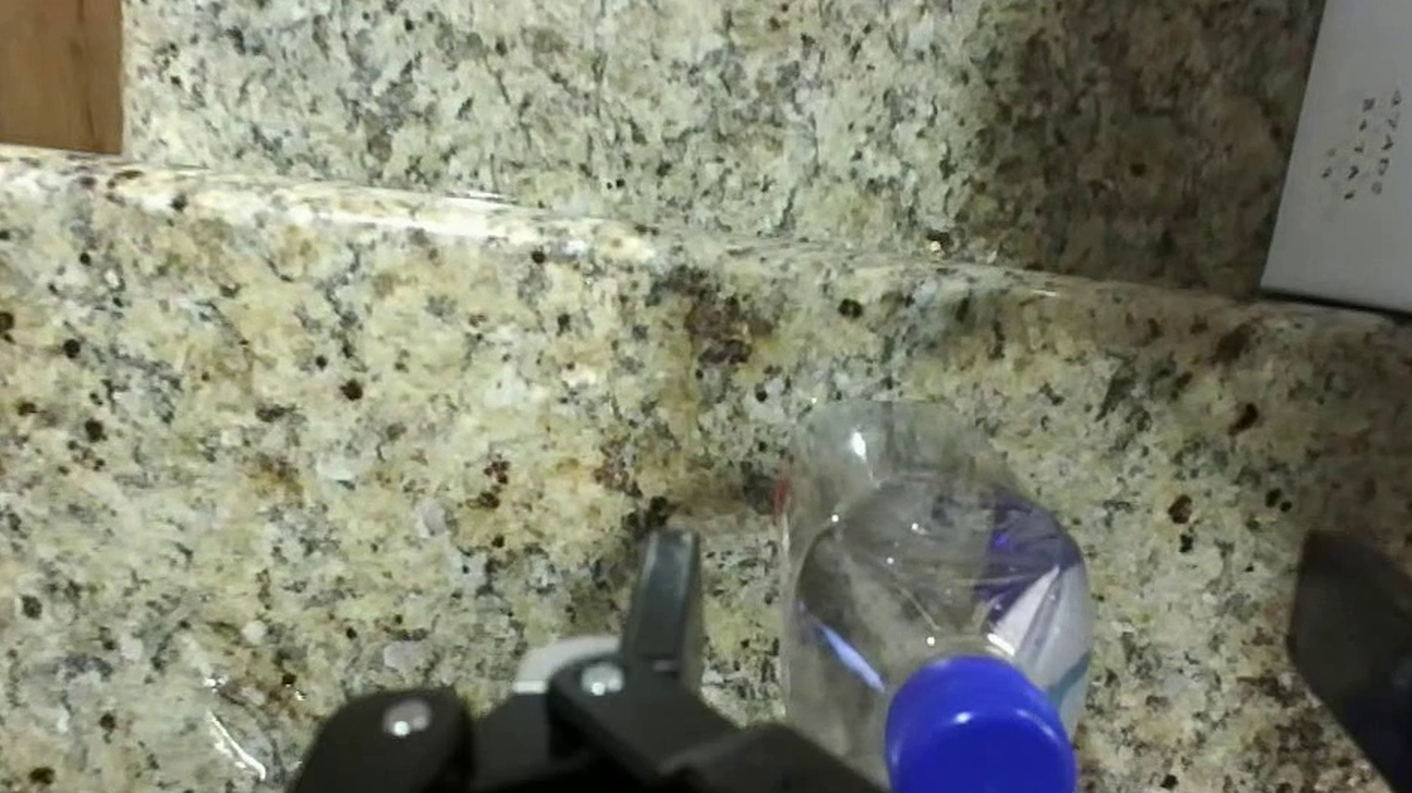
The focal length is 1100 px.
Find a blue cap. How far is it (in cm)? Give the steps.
Pixel: (977, 735)
Edges: (885, 751), (1061, 720)
Size in pixels = sqrt((1061 - 885)^2 + (751 - 720)^2) = 179 px
Real size: about 2.8 cm
Depth = focal length * real size / size in pixels = 1100 * 2.8 / 179 = 17.2 cm
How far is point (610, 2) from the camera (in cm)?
42.4
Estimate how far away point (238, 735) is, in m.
0.353
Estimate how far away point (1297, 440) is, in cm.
34.6
